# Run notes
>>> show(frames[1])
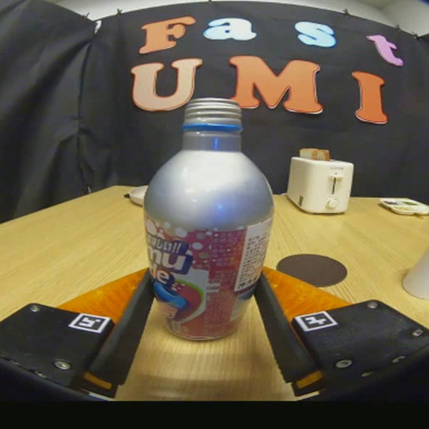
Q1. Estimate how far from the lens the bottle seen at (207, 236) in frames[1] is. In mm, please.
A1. 97 millimeters

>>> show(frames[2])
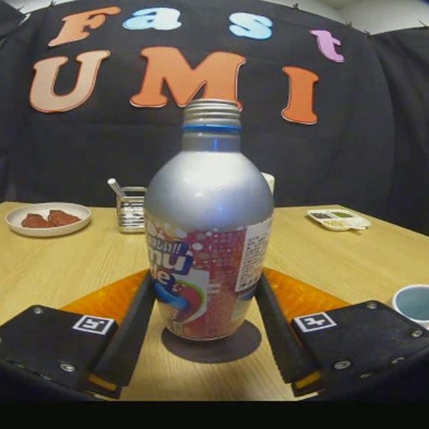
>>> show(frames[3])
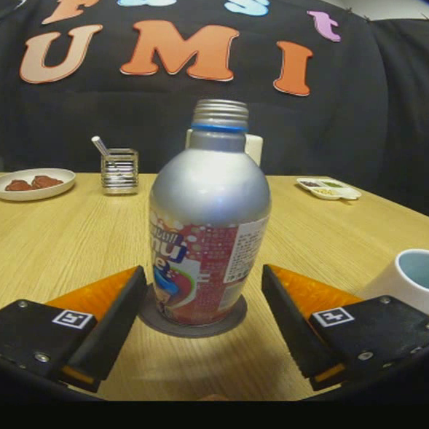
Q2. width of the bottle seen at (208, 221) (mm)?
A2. 54 millimeters

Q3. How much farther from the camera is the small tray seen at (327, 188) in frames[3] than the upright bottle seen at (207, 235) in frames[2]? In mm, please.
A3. 471 millimeters

